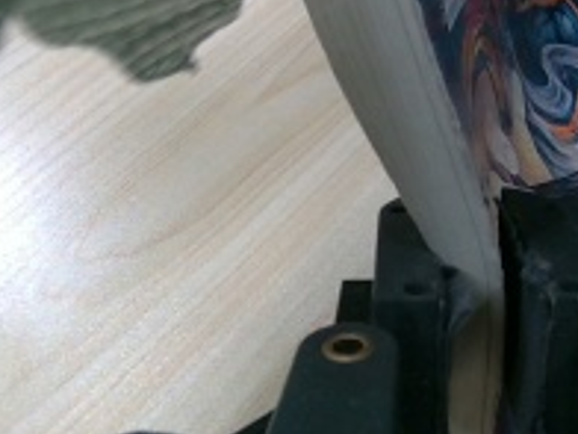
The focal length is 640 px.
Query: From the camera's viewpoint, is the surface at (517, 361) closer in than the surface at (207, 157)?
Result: Yes.
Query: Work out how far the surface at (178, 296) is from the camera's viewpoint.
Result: Roughly 17 cm.
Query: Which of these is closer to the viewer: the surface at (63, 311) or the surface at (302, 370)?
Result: The surface at (302, 370) is the nearer one.
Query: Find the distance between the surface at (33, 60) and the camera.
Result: 26 cm, roughly.
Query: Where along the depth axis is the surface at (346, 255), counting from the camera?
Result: 16 cm, roughly.
